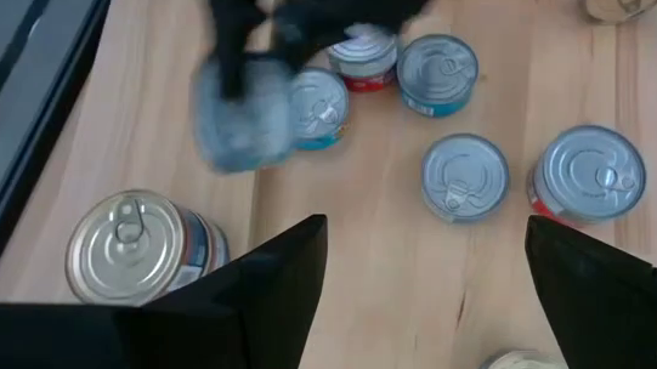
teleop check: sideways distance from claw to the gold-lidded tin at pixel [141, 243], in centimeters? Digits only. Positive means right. -18
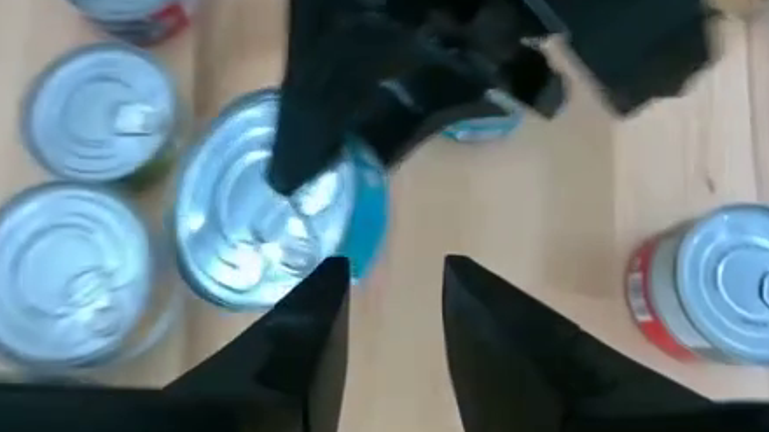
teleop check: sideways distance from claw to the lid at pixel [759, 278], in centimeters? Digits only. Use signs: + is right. 21
